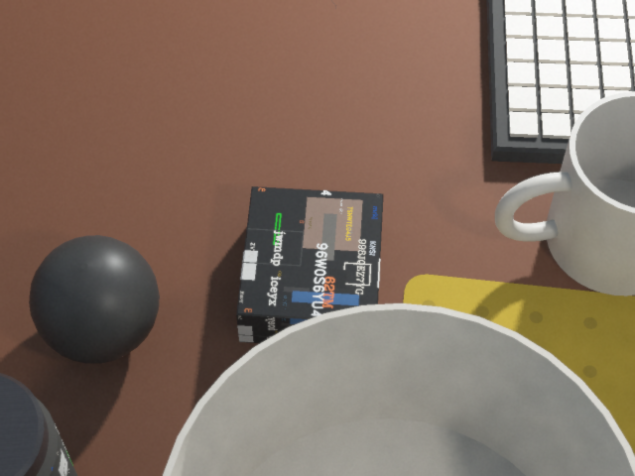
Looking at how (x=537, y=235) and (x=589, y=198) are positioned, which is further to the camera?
(x=537, y=235)

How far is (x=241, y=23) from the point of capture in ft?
2.605

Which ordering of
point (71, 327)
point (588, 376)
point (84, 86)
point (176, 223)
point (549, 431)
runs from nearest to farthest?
point (549, 431) < point (71, 327) < point (588, 376) < point (176, 223) < point (84, 86)

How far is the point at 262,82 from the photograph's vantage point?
768mm

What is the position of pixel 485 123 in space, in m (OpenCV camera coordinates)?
(0.101, -0.069, 0.751)

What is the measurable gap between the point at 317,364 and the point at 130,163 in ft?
0.713

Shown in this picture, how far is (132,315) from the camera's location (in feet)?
2.052

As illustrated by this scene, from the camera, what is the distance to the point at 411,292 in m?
0.688

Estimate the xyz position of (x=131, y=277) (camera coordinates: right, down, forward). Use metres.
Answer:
(-0.093, 0.020, 0.627)

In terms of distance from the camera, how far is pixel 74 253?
0.626 meters

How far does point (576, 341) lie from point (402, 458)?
0.119 meters

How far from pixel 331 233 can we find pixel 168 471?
20.1 centimetres

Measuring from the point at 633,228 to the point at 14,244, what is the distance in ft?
1.115

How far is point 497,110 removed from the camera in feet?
2.422

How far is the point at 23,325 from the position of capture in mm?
678

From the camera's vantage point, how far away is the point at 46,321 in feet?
2.046
